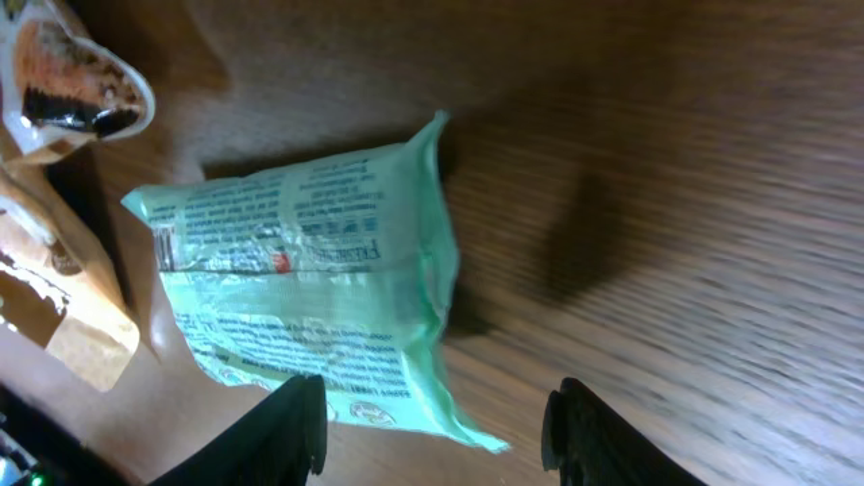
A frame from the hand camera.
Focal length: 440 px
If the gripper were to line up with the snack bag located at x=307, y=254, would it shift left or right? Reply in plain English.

To grasp the snack bag located at x=307, y=254, the jaws have to slide left.

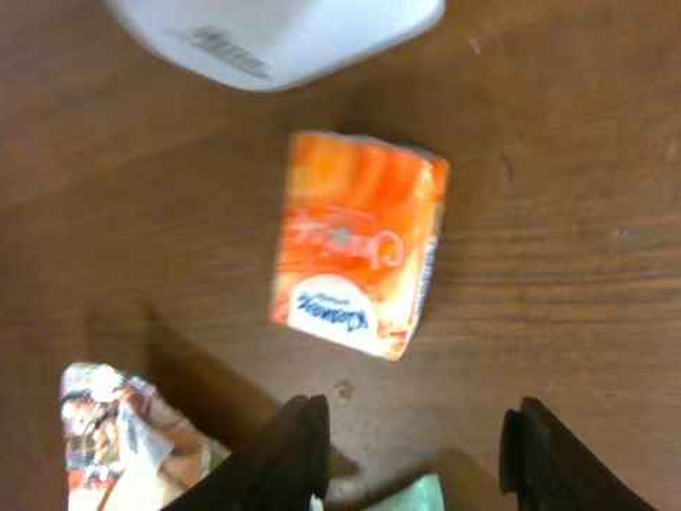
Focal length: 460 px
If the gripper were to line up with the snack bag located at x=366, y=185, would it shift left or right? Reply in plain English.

To grasp the snack bag located at x=366, y=185, the jaws have to slide left.

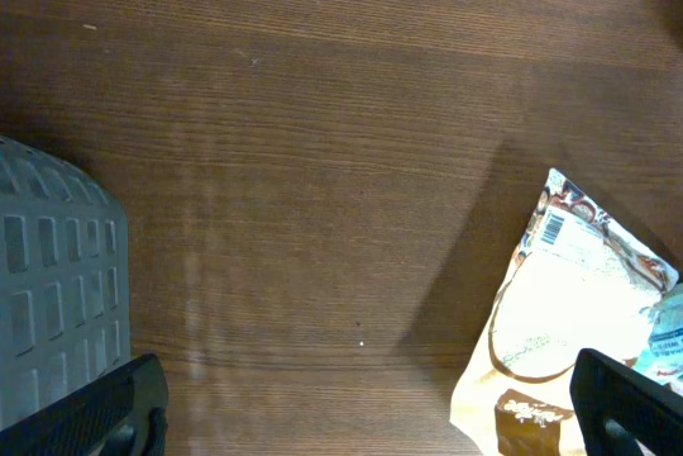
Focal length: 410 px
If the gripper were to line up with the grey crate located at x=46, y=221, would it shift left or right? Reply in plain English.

To grasp the grey crate located at x=46, y=221, the jaws have to slide left.

